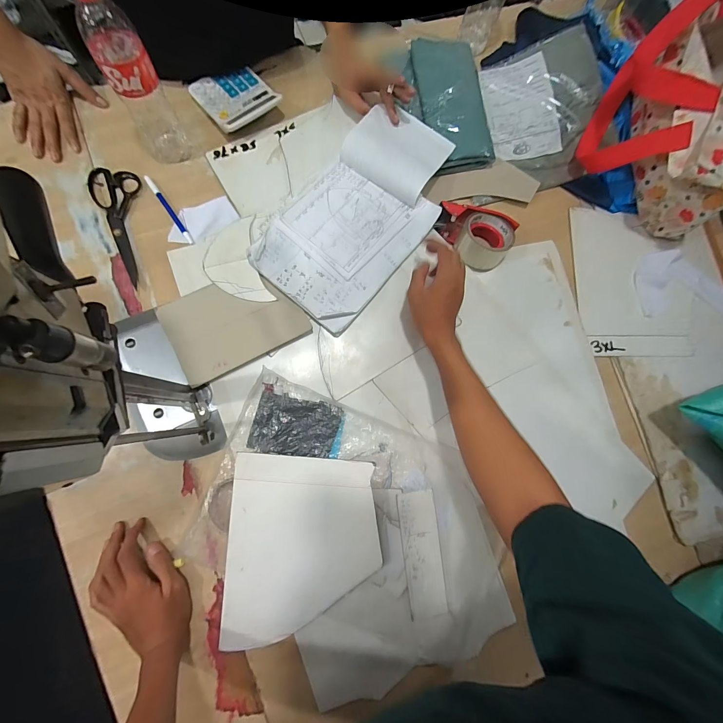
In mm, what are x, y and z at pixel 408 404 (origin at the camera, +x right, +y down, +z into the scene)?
(81, 74, 559)

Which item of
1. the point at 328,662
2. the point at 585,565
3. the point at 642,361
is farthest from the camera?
the point at 642,361

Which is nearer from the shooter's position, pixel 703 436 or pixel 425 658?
pixel 425 658

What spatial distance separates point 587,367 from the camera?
0.608 m

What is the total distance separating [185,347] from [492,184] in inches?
25.20

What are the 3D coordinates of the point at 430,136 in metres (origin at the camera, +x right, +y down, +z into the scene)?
(0.127, -0.413, 0.594)

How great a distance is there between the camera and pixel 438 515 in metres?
0.531

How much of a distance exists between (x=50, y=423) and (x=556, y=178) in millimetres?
854

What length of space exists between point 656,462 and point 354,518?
562 millimetres

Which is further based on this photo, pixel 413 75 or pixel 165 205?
pixel 413 75

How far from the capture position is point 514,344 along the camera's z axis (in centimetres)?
58.8

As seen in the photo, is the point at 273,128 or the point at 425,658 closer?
the point at 425,658

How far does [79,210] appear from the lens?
0.542 meters

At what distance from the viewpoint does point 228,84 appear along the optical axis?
58.5cm

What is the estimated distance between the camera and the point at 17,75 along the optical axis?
0.504 meters

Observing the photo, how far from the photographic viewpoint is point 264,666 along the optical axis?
1.572ft

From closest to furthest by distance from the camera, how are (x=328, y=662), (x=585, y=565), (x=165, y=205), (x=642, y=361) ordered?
1. (x=585, y=565)
2. (x=328, y=662)
3. (x=165, y=205)
4. (x=642, y=361)

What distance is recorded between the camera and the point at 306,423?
0.504 metres

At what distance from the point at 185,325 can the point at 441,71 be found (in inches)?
26.68

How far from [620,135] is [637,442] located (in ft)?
1.992

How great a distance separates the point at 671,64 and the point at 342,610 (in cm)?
100.8

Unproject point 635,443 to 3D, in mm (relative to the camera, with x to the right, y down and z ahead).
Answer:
(512, 153, 603)

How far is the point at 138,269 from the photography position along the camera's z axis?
0.541 metres
